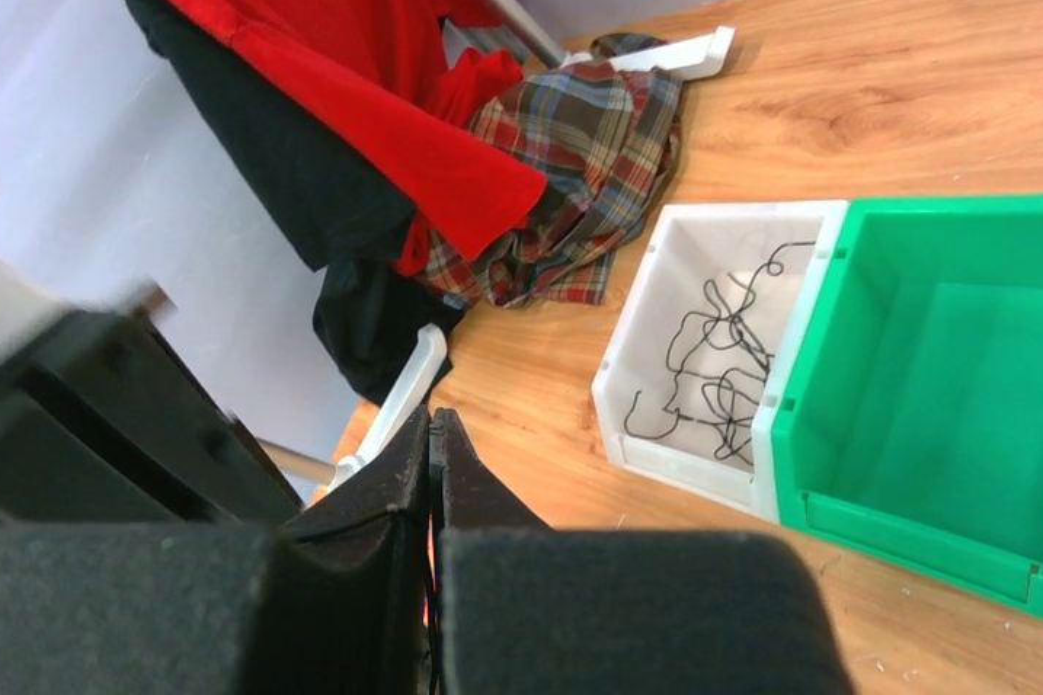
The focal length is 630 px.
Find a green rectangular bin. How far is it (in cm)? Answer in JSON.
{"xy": [927, 432], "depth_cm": 34.1}
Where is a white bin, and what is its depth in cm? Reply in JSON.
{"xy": [717, 240], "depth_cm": 42.8}
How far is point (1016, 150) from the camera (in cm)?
36.9
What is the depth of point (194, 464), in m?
0.149
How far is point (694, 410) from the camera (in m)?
0.441
